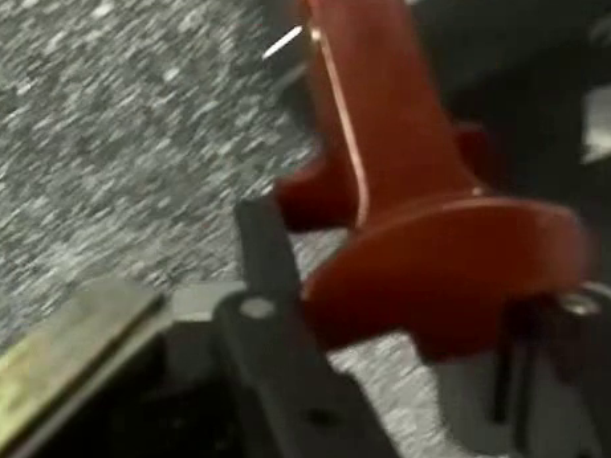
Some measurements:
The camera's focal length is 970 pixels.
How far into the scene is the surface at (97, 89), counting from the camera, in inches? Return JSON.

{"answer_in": 13}

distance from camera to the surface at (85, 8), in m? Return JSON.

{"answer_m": 0.31}

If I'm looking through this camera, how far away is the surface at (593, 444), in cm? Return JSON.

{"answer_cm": 10}

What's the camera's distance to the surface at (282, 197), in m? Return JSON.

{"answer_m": 0.16}

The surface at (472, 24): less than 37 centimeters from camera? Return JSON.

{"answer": true}

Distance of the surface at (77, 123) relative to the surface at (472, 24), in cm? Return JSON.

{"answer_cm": 15}

